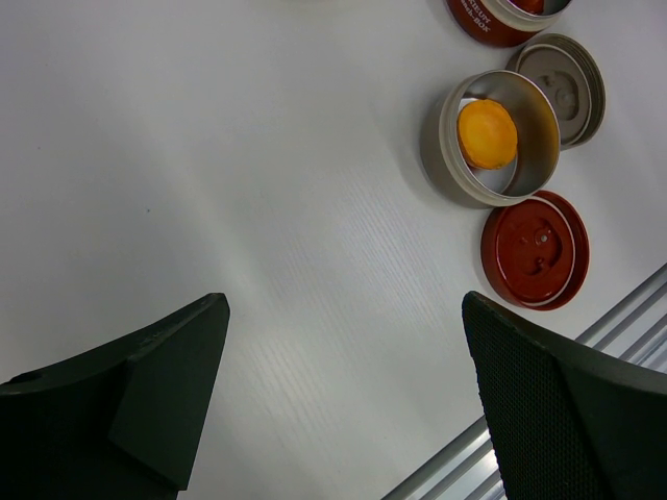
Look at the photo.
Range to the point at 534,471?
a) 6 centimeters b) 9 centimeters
b)
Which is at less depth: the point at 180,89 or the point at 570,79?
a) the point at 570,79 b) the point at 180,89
b)
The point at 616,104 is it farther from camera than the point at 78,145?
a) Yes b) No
a)
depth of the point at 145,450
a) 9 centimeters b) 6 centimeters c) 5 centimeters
a)
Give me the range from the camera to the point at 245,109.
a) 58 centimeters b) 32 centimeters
b)
